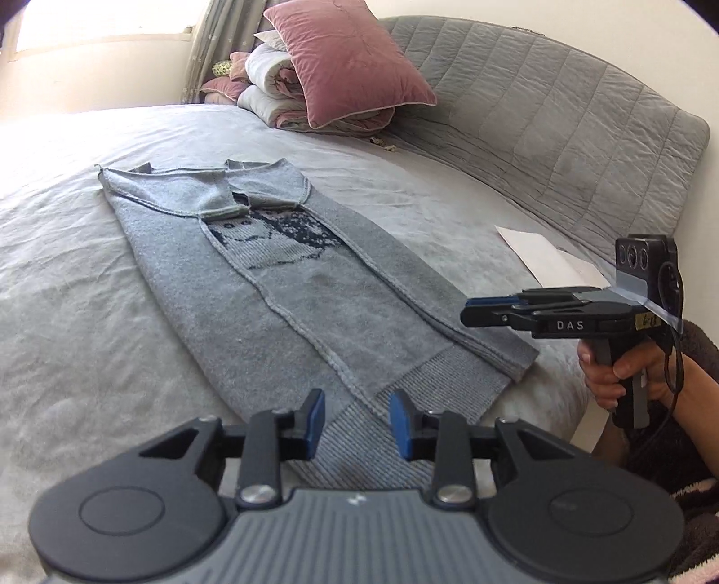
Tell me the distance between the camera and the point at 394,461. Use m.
Approximately 0.170 m
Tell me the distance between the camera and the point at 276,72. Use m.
Approximately 0.873 m
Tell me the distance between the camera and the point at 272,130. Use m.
Approximately 0.938 m
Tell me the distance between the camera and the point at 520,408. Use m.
Approximately 0.245 m
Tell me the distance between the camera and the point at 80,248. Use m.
Approximately 0.242 m
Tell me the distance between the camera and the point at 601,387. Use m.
Approximately 0.249 m
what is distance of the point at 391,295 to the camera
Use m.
Approximately 0.322 m
